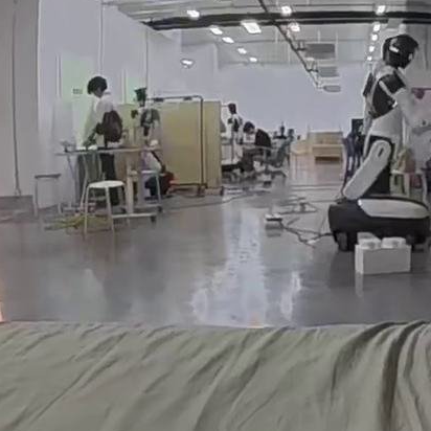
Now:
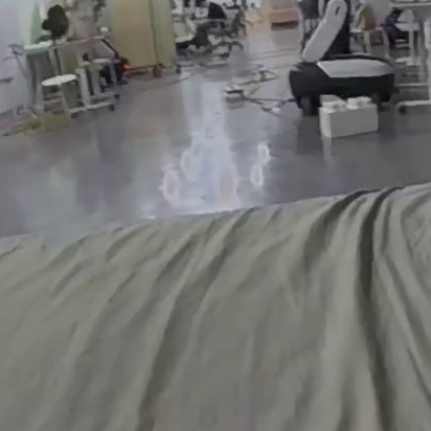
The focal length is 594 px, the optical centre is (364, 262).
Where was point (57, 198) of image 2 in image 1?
[89, 297]
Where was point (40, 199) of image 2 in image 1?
[72, 296]
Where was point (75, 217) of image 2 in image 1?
[107, 317]
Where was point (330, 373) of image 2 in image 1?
out of view
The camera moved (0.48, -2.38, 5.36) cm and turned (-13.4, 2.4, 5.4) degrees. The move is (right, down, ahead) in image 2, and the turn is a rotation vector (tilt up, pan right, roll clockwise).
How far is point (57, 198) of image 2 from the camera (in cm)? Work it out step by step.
In image 1: (89, 297)
Lens distortion: too large to triangulate
Depth ≈ 306.5 cm
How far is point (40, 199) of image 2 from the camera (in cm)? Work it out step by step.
In image 1: (72, 296)
Lens distortion: too large to triangulate
Depth ≈ 310.1 cm
